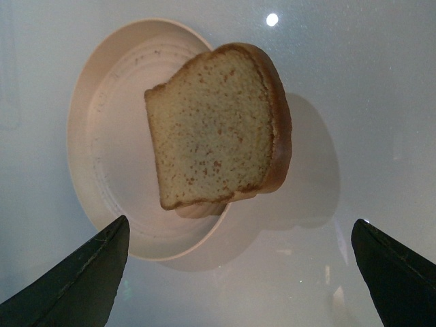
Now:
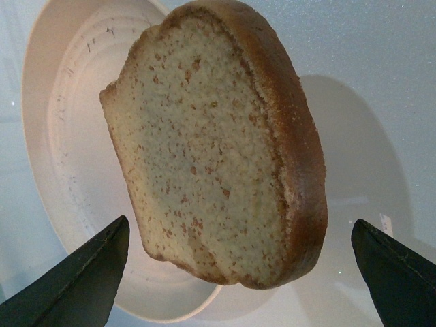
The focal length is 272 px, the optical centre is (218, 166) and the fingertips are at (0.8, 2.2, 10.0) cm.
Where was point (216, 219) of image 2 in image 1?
[231, 157]
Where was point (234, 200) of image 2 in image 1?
[245, 142]
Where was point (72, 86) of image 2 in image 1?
[115, 87]
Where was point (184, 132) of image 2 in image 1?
[217, 109]
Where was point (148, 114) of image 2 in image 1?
[190, 101]
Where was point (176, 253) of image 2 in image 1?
[195, 194]
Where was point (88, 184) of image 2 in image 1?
[111, 164]
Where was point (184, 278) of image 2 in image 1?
[188, 231]
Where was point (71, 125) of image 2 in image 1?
[106, 117]
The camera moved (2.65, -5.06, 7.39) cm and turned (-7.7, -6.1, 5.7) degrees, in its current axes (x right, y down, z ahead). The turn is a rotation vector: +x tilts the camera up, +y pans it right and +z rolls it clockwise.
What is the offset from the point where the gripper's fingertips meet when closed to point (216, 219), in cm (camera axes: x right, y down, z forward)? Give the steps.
Match in image 1: (231, 157)
Lens distortion: small
Corrected for the turn = (231, 157) rotated by (7.7, 6.1, -5.7) degrees = (258, 117)
Disparity in y = 117 - 219 = -102 px
Pixels from centre = 117 - 166 = -49 px
Depth = (focal length * move down - pixels from centre * move ahead) / disparity = (272 * (-5.06) - (-49) * 7.39) / (-102) = (-1376.32 - (-362.11)) / (-102) = -1014.21 / (-102) = 9.9 cm
Right of the camera = (x - centre x) * depth / focal length = (216 - 218) * 9.9 / 272 = -0.1 cm
Down from the camera = (y - centre y) * depth / focal length = (219 - 166) * 9.9 / 272 = 1.9 cm
Offset = (right, down, depth) - fingertips = (-0.1, 1.9, 9.9) - (0.8, 2.2, 10.0) = (-0.9, -0.3, -0.1) cm
Between the fingers? yes
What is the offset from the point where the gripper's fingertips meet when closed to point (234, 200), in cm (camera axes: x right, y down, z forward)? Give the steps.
Match in image 1: (245, 142)
Lens distortion: small
Corrected for the turn = (245, 142) rotated by (7.7, 6.1, -5.7) degrees = (271, 100)
Disparity in y = 100 - 200 = -100 px
Pixels from centre = 100 - 166 = -66 px
Depth = (focal length * move down - pixels from centre * move ahead) / disparity = (272 * (-5.06) - (-66) * 7.39) / (-100) = (-1376.32 - (-487.74)) / (-100) = -888.58 / (-100) = 8.9 cm
Right of the camera = (x - centre x) * depth / focal length = (234 - 218) * 8.9 / 272 = 0.5 cm
Down from the camera = (y - centre y) * depth / focal length = (200 - 166) * 8.9 / 272 = 1.1 cm
Offset = (right, down, depth) - fingertips = (0.5, 1.1, 8.9) - (0.8, 2.2, 10.0) = (-0.3, -1.1, -1.1) cm
Between the fingers? maybe
